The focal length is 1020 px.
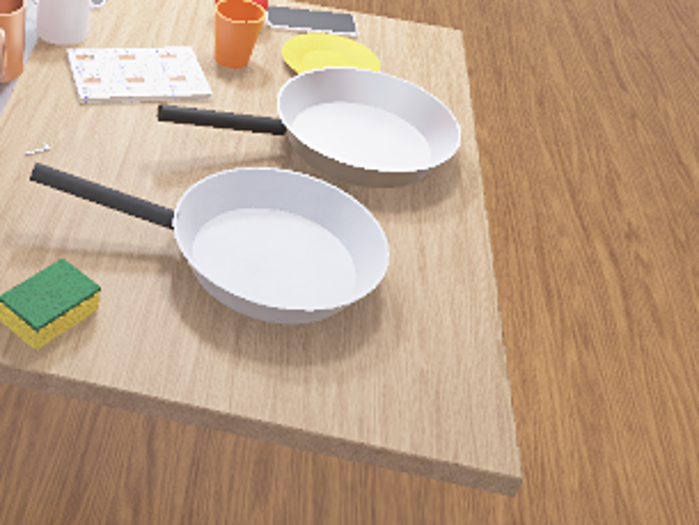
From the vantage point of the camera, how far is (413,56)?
161.0 centimetres

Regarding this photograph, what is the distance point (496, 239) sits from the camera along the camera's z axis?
2.809m

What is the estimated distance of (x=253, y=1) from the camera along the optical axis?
1.517 m

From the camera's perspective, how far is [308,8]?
5.460 ft

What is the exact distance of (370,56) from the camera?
1556 millimetres

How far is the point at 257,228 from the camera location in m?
1.209

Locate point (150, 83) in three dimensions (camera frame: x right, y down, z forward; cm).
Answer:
(-26.9, -24.7, 138.1)

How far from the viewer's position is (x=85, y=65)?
1381 mm

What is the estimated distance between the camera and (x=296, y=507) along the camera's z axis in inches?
79.61

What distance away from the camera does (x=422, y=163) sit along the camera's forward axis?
1.386 meters

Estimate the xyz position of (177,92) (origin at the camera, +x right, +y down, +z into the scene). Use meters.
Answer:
(-0.230, -0.232, 1.378)
